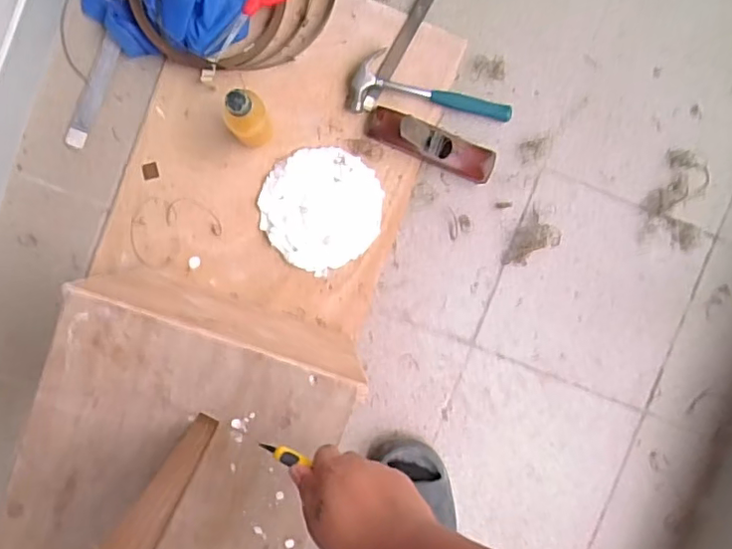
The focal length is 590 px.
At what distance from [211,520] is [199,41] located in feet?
2.07

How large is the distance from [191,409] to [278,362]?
0.324 ft

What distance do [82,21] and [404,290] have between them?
613mm

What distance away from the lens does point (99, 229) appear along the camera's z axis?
857mm

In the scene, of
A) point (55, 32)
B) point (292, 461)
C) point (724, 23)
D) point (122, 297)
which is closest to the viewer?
point (292, 461)

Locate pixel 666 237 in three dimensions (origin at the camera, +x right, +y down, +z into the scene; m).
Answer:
(0.461, -0.057, 0.919)

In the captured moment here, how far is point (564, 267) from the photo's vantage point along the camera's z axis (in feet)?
3.00

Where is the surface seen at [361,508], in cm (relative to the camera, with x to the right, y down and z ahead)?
(-0.4, 17.9, 44.9)

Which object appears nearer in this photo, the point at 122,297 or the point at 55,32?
the point at 122,297

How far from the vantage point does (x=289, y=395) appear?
58.3 centimetres

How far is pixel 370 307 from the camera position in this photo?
899 mm

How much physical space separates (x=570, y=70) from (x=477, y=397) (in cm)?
52.1

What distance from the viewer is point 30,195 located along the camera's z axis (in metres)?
0.84

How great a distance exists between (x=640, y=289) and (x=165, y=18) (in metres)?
0.81

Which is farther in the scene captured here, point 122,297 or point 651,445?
point 651,445

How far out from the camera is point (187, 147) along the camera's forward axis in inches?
33.85

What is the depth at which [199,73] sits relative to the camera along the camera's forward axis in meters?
0.84

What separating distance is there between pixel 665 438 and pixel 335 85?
736mm

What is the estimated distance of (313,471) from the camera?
49.6 centimetres

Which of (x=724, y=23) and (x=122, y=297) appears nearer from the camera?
(x=122, y=297)

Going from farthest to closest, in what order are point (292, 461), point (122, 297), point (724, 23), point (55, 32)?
point (724, 23), point (55, 32), point (122, 297), point (292, 461)

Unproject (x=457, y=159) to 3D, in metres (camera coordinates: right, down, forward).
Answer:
(0.134, -0.169, 0.867)

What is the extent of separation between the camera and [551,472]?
0.92 m
